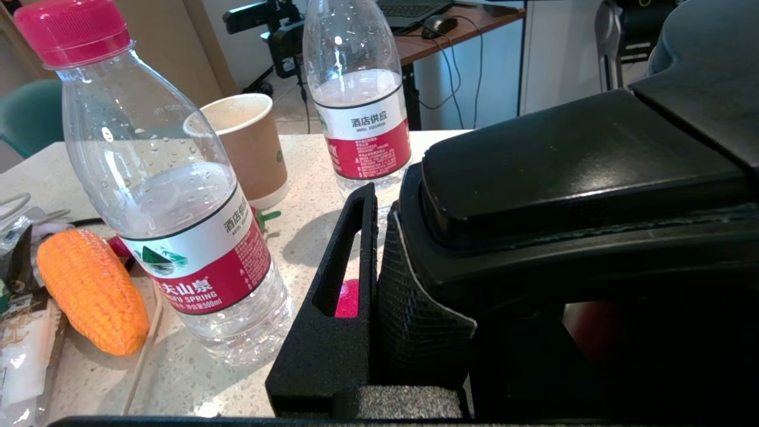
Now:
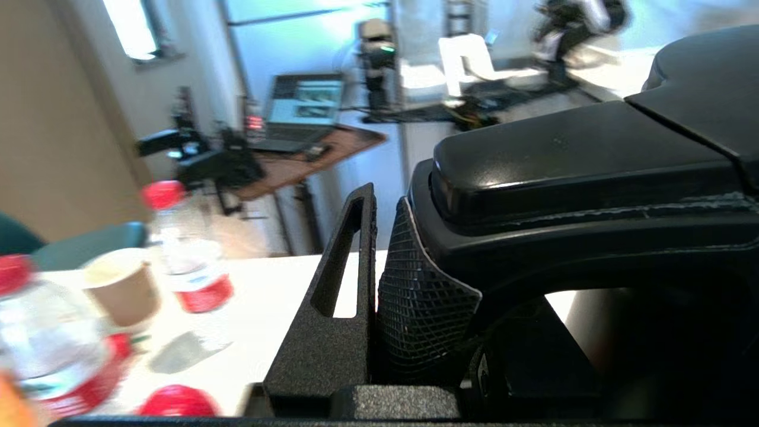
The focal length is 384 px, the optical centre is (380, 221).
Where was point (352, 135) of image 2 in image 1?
[476, 11]
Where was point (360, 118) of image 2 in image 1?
out of view
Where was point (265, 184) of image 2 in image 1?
hidden
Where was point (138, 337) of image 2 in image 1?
[268, 214]
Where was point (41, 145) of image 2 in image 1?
[129, 37]
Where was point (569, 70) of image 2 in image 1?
out of view
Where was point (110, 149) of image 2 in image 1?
[193, 46]
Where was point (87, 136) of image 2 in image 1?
[171, 30]
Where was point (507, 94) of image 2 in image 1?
out of view
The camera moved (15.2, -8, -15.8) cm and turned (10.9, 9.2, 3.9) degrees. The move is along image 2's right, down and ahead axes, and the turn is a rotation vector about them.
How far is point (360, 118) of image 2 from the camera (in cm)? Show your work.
Match in image 1: out of view, so can't triangulate
Depth ≈ 138.2 cm
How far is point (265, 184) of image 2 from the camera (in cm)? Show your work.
Match in image 1: hidden, so can't triangulate
Depth ≈ 105.7 cm
